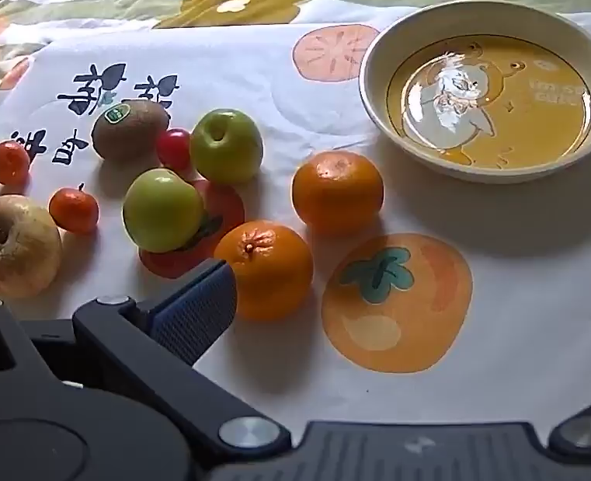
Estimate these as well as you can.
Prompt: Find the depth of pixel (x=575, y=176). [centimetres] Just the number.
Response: 37

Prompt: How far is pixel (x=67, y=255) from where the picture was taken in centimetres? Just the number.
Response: 41

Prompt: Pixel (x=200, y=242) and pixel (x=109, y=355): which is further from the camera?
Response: pixel (x=200, y=242)

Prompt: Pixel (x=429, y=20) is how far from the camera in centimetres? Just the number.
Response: 45

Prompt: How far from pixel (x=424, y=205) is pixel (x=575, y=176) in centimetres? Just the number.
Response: 11

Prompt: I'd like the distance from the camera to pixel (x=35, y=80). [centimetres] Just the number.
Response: 54

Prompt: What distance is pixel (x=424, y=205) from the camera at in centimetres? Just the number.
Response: 38

